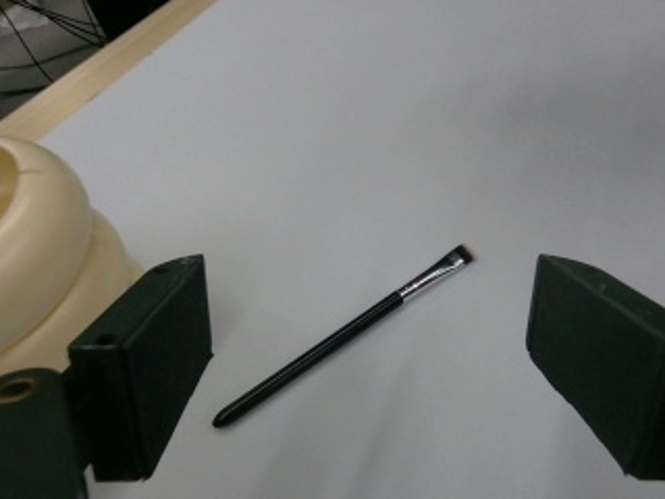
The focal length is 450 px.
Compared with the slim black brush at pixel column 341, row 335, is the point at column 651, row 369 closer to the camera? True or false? true
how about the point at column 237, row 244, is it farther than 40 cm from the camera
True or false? false
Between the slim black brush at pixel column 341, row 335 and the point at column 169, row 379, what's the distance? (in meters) about 0.139 m
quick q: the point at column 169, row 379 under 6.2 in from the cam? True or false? true
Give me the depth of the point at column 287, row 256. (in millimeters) about 250 mm
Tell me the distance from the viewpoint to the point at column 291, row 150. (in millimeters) about 306 mm
